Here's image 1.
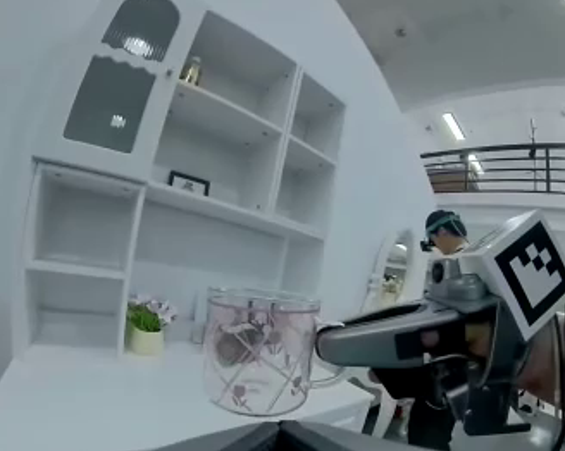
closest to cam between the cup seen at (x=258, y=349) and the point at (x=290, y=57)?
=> Looks like the cup seen at (x=258, y=349).
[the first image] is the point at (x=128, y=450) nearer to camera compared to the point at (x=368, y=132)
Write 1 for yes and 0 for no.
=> 1
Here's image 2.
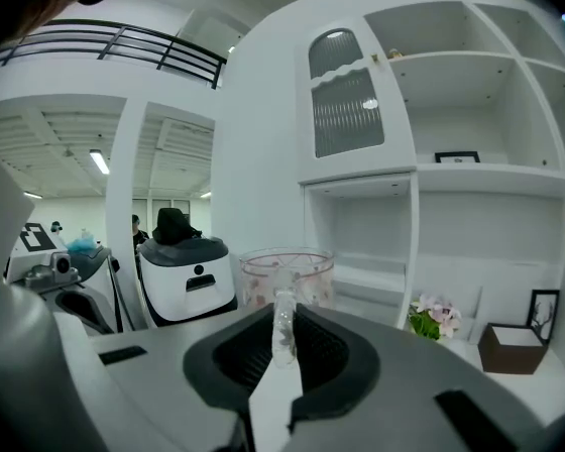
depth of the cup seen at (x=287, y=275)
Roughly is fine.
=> The depth is 12 cm.
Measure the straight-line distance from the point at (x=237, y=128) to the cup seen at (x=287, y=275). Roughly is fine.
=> I get 143 cm.
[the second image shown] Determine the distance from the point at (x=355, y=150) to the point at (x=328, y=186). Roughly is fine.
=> About 11 cm, straight-line.
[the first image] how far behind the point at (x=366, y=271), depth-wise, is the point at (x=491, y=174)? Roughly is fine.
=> The point at (x=491, y=174) is 238 cm farther back.
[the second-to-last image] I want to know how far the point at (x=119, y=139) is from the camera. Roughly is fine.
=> It's about 61 cm away.
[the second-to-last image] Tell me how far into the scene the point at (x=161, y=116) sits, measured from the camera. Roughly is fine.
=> That's 68 cm.
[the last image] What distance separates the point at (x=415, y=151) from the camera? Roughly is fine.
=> Estimated at 38 cm.
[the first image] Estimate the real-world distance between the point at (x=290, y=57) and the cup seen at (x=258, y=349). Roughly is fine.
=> Around 111 cm.
